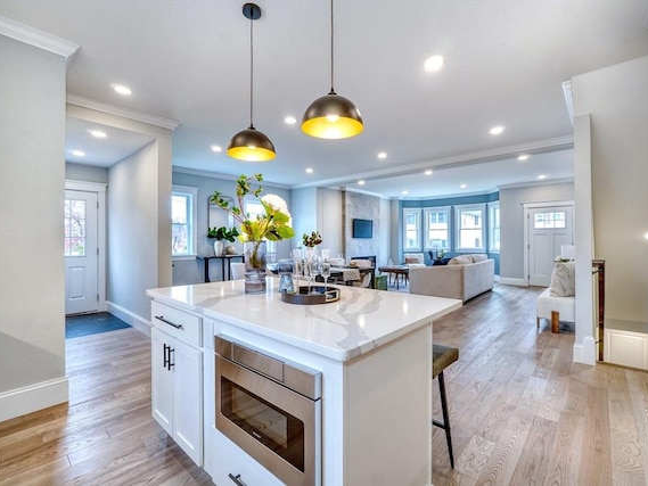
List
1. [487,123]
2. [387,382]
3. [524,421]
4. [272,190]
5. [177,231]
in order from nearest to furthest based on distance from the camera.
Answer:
[387,382] < [524,421] < [487,123] < [177,231] < [272,190]

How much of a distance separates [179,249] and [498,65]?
237 inches

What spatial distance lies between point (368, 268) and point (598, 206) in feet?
14.4

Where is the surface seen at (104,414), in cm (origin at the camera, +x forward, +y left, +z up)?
(228, 156, -123)

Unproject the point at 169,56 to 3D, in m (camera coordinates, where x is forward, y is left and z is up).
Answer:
(2.61, 1.26, 1.53)

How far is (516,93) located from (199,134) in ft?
13.0

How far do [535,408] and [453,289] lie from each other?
12.1ft

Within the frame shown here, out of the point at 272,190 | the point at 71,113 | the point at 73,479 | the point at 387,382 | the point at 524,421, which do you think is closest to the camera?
the point at 387,382

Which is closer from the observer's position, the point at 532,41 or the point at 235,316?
the point at 235,316

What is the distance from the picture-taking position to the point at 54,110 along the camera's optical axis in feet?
7.99

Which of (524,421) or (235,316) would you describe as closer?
(235,316)

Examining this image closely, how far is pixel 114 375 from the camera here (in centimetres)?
295

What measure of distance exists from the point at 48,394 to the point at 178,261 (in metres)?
4.07

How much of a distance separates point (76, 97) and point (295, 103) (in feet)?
7.32

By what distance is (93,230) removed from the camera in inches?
214

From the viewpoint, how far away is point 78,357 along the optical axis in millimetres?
3367

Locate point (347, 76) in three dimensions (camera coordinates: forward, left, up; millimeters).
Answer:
(2868, -222, 1521)

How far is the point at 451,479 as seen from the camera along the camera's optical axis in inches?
63.0

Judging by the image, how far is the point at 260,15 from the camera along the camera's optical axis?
2111 millimetres

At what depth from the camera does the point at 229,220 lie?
23.5ft

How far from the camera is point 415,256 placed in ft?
32.5

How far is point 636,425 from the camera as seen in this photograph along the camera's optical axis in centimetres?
198
